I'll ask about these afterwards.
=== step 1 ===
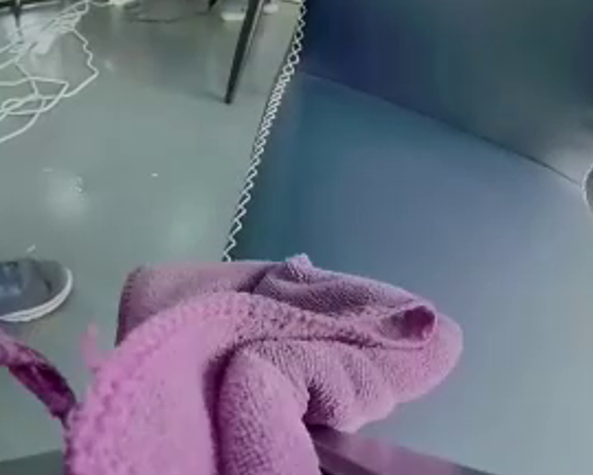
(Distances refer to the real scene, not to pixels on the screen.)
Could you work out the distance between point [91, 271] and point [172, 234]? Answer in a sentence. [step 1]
Measured point to point, point [91, 271] and point [172, 234] are 0.189 m apart.
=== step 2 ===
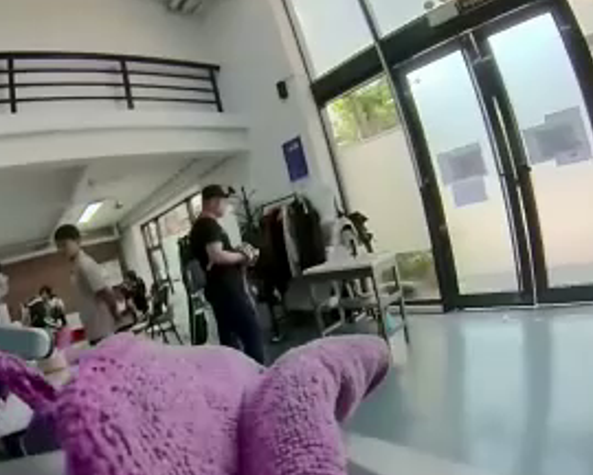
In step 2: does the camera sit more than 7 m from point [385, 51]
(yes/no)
No
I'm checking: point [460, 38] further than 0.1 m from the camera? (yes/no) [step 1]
Yes
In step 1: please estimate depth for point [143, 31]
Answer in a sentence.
Relative to the camera, point [143, 31] sits at a depth of 1.443 m.
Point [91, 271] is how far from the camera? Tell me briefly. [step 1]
Looking through the camera, point [91, 271] is about 0.560 m away.
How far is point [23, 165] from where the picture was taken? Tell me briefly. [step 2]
Measured from the camera, point [23, 165] is 2.327 m away.
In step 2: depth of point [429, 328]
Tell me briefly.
The distance from the camera to point [429, 328] is 2.916 m.
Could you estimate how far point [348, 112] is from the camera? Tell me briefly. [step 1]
The camera sees point [348, 112] at a depth of 0.281 m.
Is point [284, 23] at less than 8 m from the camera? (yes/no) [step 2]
Yes
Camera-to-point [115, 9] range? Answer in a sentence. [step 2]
Relative to the camera, point [115, 9] sits at a depth of 3.397 m.
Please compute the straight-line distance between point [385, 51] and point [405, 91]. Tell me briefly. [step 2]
Point [385, 51] and point [405, 91] are 0.458 m apart.
